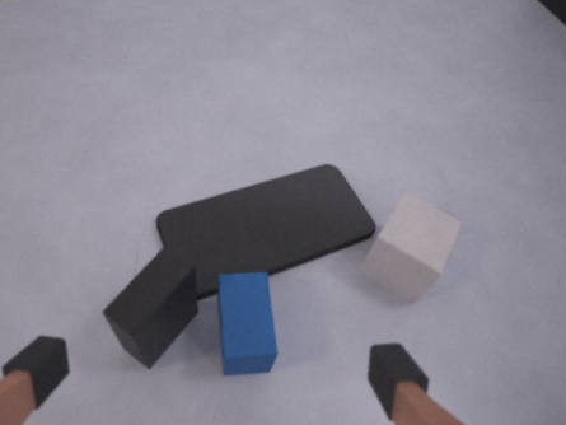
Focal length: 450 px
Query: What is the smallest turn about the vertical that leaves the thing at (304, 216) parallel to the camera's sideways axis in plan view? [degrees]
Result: 26
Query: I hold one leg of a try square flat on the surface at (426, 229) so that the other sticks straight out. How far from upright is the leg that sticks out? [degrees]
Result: 0
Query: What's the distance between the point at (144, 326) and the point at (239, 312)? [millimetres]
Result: 58
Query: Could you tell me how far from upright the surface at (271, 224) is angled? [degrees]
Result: 90
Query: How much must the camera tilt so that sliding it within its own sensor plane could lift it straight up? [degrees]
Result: 54
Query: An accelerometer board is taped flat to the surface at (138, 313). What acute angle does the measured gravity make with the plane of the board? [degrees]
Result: 90
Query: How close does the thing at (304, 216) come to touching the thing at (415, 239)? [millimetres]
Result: 4
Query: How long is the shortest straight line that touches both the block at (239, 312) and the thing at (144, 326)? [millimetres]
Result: 13
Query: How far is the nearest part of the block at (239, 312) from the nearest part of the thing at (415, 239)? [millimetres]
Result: 75
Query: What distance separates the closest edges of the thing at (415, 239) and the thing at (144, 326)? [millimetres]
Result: 119
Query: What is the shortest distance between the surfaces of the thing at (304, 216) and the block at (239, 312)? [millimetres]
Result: 5
